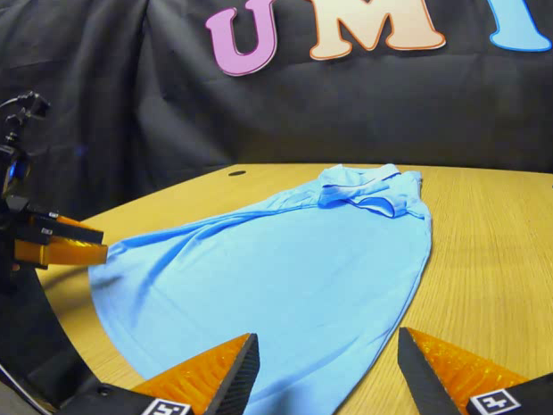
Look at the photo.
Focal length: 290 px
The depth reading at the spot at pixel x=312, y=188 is 20.8 inches.
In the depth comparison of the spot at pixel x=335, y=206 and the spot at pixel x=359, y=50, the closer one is the spot at pixel x=335, y=206.
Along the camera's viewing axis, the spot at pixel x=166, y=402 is 2.8 inches out.
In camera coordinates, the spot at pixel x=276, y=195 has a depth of 19.9 inches.
